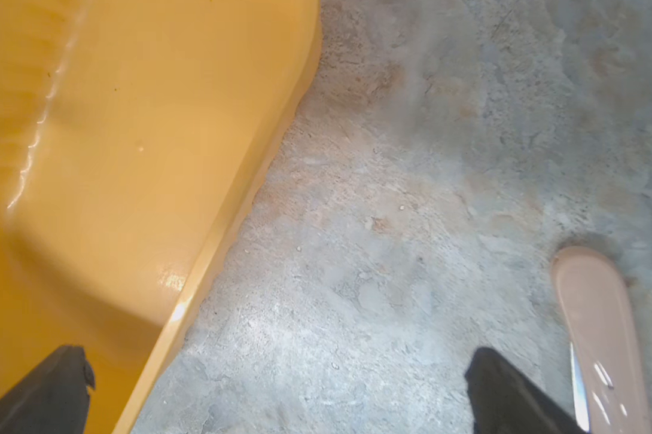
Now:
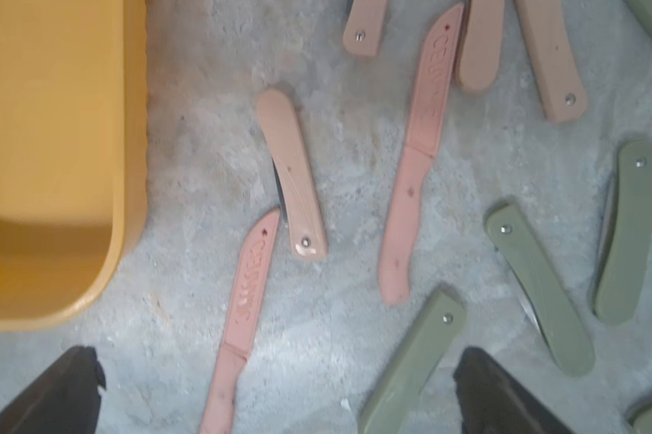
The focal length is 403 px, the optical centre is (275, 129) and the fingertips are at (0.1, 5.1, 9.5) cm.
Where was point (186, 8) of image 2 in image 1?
[441, 101]
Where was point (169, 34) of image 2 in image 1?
[411, 138]
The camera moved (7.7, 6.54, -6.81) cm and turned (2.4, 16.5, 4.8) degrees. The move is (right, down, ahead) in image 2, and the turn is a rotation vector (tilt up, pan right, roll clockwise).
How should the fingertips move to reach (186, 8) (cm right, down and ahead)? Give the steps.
Same point in image 1: (441, 101)
Lens distortion: small
With the camera's turn undone = (441, 101) rotated by (-2.4, -16.5, -4.8) degrees = (314, 111)
Parallax in x = 314 - 186 = 128 px
Pixels from centre = 314 - 275 = 39 px
Depth = (focal length * move right - pixels from centre * move ahead) / parallax = (403 * 7.7 - 39 * (-6.81)) / 128 = (3103.1 - (-265.59)) / 128 = 3368.69 / 128 = 26.3 cm
Right of the camera ≈ -5.8 cm
Down from the camera ≈ -7.4 cm
Offset = (right, down, depth) - fingertips = (-5.8, -7.4, 26.3) - (0.1, 5.1, 9.5) = (-5.9, -12.5, 16.8) cm
Would the fingertips close on that exact spot? no
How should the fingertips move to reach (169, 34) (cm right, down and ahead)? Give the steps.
Same point in image 1: (411, 138)
Lens distortion: small
With the camera's turn undone = (411, 138) rotated by (-2.4, -16.5, -4.8) degrees = (291, 148)
Parallax in x = 291 - 169 = 122 px
Pixels from centre = 291 - 275 = 16 px
Depth = (focal length * move right - pixels from centre * move ahead) / parallax = (403 * 7.7 - 16 * (-6.81)) / 122 = (3103.1 - (-108.96)) / 122 = 3212.06 / 122 = 26.3 cm
Right of the camera ≈ -6.9 cm
Down from the camera ≈ -5.7 cm
Offset = (right, down, depth) - fingertips = (-6.9, -5.7, 26.3) - (0.1, 5.1, 9.5) = (-7.0, -10.8, 16.8) cm
Would the fingertips close on that exact spot? no
